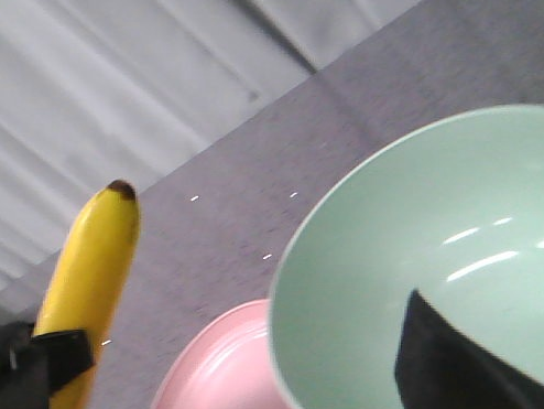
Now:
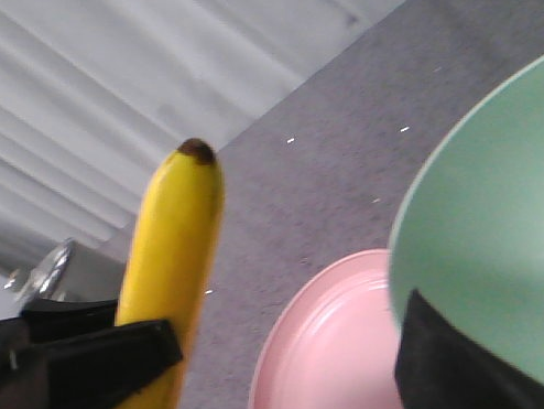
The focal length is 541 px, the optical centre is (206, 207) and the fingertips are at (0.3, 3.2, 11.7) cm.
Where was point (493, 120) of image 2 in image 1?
[359, 188]
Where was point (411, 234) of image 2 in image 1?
[290, 273]
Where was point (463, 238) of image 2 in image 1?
[331, 283]
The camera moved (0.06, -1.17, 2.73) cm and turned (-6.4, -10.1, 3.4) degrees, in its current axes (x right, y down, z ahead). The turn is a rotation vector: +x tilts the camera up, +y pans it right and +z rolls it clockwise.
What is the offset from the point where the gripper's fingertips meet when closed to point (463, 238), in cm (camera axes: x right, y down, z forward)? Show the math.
In image 1: (331, 283)
Lens distortion: small, but there's too little parallax to triangulate reliably
Depth ≈ 30.6 cm
Right of the camera = (x - centre x) · depth / focal length = (463 - 206) · 30.6 / 541 = 14.5 cm
Down from the camera = (y - centre y) · depth / focal length = (238 - 207) · 30.6 / 541 = 1.8 cm
Offset = (right, down, depth) - fingertips = (14.5, 1.8, 30.6) - (0.3, 3.2, 11.7) = (14.2, -1.4, 18.9) cm
Between the fingers? no
